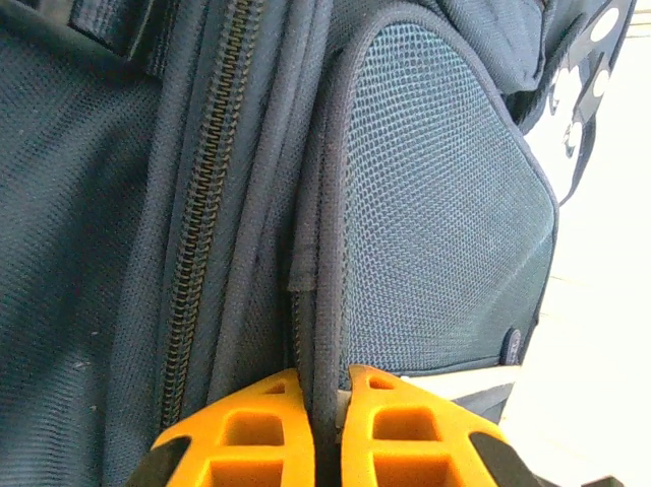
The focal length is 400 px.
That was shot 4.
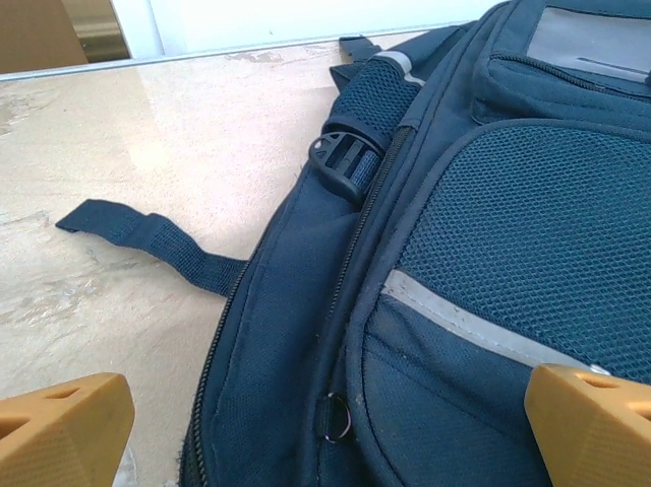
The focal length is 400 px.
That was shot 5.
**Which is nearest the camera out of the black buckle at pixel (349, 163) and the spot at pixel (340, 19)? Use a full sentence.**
Of the black buckle at pixel (349, 163) and the spot at pixel (340, 19), nearest the camera position is the black buckle at pixel (349, 163).

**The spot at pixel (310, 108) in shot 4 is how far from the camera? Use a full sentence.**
From the lens, the spot at pixel (310, 108) in shot 4 is about 0.076 m away.

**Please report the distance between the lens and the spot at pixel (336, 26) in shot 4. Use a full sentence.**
The z-distance from the camera to the spot at pixel (336, 26) in shot 4 is 0.081 m.

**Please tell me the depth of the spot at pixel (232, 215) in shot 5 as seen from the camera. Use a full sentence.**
The spot at pixel (232, 215) in shot 5 sits 0.232 m from the camera.

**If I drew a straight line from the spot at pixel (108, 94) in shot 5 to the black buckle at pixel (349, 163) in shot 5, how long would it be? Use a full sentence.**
Taking depth into account, the spot at pixel (108, 94) in shot 5 and the black buckle at pixel (349, 163) in shot 5 are 0.254 m apart.

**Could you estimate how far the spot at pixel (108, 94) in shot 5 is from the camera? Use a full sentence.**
The spot at pixel (108, 94) in shot 5 appears at a camera distance of 0.331 m.

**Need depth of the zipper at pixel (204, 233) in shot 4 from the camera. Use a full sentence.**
Seen from the camera, the zipper at pixel (204, 233) in shot 4 lies at a depth of 0.078 m.

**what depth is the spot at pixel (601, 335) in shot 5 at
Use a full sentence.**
Seen from the camera, the spot at pixel (601, 335) in shot 5 lies at a depth of 0.100 m.

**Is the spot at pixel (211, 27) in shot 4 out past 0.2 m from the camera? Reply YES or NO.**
NO

